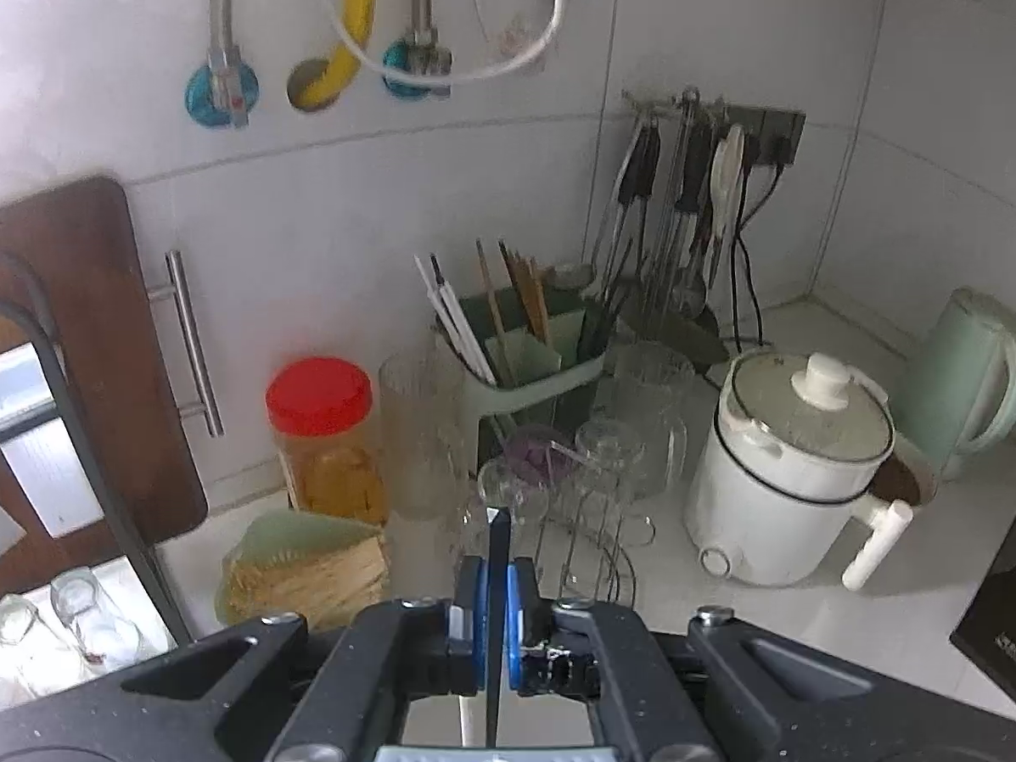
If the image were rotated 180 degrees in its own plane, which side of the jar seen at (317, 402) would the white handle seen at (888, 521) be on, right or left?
Left

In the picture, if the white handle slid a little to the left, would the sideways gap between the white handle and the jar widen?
No

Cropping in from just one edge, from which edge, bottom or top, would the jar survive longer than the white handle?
Bottom

